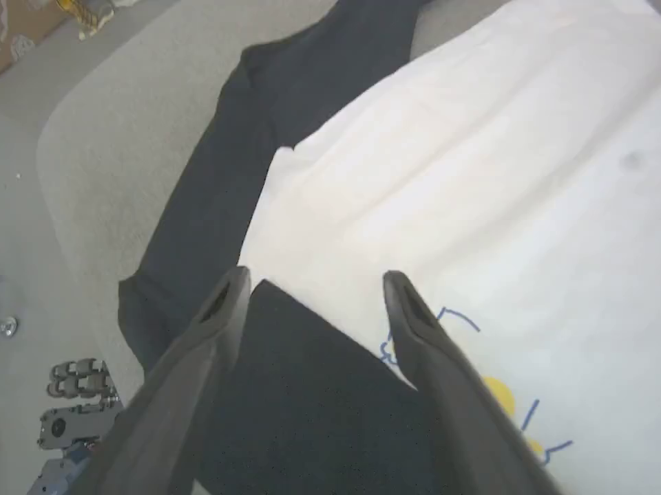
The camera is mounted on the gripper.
Tell me the distance from the camera to the point at [362, 295]. about 7 inches
nearer the camera? the point at [639, 296] or the point at [182, 147] the point at [639, 296]
Report the depth value at the point at [155, 55]. about 12 inches
From the camera's point of view, how much farther is the point at [23, 335] than the point at [471, 276]? about 23 inches
